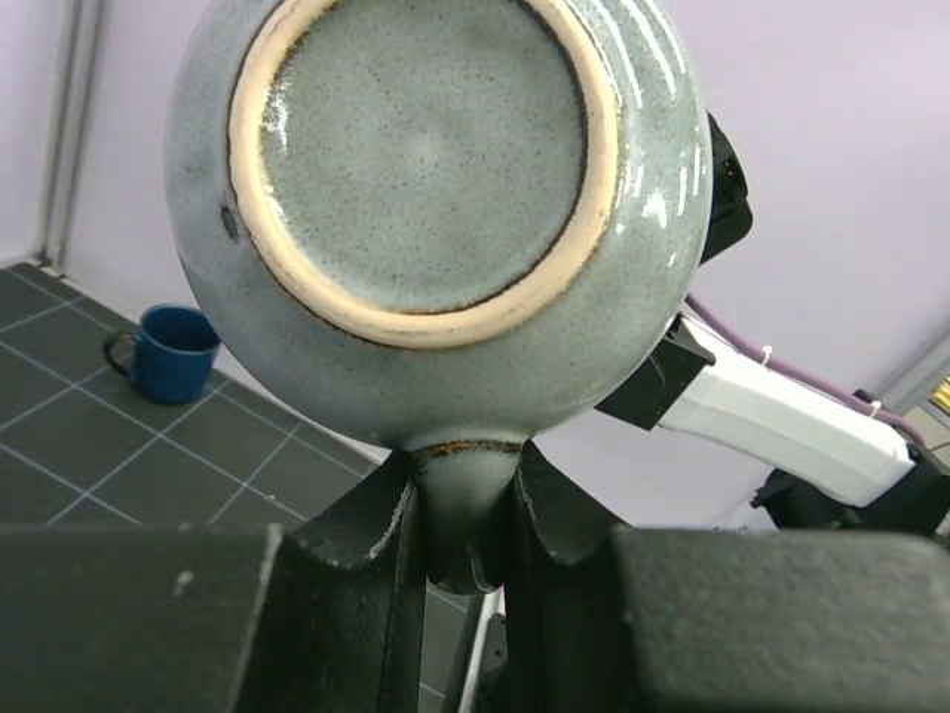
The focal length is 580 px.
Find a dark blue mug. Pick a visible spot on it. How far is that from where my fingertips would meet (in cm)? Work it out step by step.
Where the fingertips would meet: at (463, 431), depth ≈ 14.9 cm
Dark blue mug: at (175, 340), depth ≈ 70.5 cm
Ahead = object depth - fingertip depth = 70.5 - 14.9 = 55.6 cm
Right of the fingertips ≈ -36.2 cm
Down from the fingertips ≈ -4.1 cm
Total distance = √(ahead² + right² + down²) = √(55.6² + (-36.2)² + (-4.1)²) = 66.5 cm
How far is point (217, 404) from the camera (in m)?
0.717
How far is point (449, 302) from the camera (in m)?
0.088
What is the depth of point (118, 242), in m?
0.782
